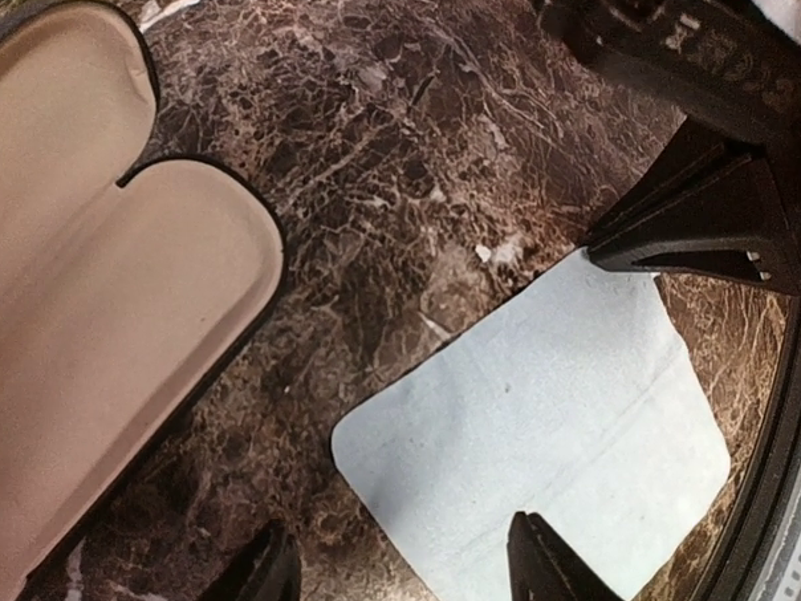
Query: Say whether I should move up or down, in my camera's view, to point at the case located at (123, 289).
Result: up
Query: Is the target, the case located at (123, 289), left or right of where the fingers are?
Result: left
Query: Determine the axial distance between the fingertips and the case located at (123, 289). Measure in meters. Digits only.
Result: 0.041
